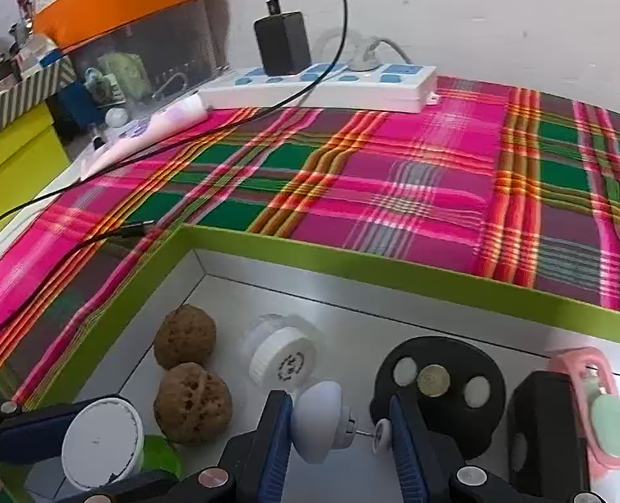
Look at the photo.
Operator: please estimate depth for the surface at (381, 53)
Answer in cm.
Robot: 40.1
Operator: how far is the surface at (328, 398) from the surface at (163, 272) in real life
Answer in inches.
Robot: 4.3
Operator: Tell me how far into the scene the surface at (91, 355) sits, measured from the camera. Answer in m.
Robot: 0.144
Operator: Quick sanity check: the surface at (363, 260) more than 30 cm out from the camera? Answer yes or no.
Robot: No.
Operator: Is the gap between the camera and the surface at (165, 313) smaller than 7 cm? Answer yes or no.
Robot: No.
